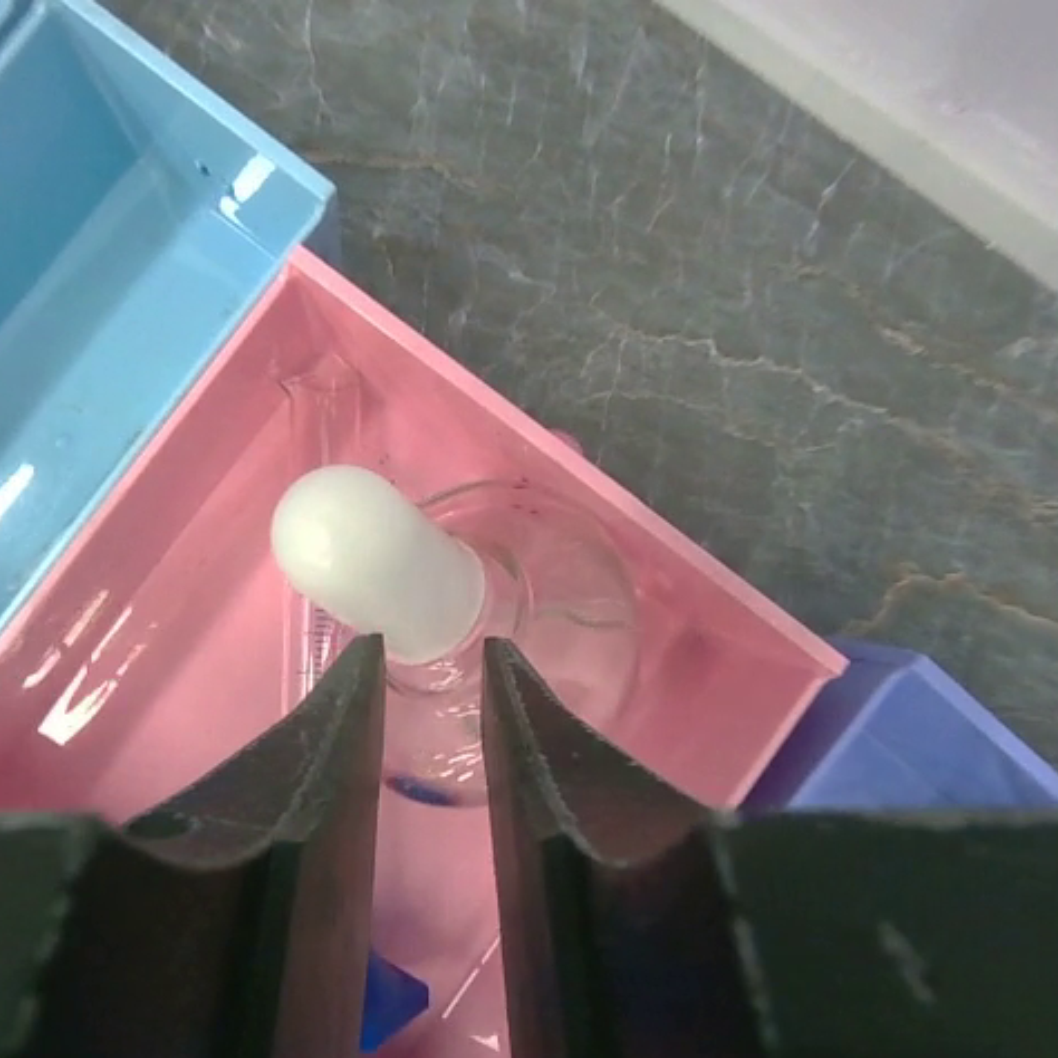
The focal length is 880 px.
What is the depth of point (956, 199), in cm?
27.5
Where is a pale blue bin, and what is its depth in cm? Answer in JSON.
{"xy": [50, 262], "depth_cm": 24.4}
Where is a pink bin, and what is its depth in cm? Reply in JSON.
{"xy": [132, 670], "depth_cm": 24.6}
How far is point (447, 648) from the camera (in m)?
0.187
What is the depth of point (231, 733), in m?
0.249
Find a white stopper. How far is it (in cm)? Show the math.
Pixel: (356, 547)
Edges: (335, 614), (421, 511)
Size in pixels = √((421 - 335)² + (614 - 511)²) = 134 px
Actual size ≈ 2.6 cm
Depth = focal length × actual size / size in pixels = 880 × 2.6 / 134 = 17.1 cm
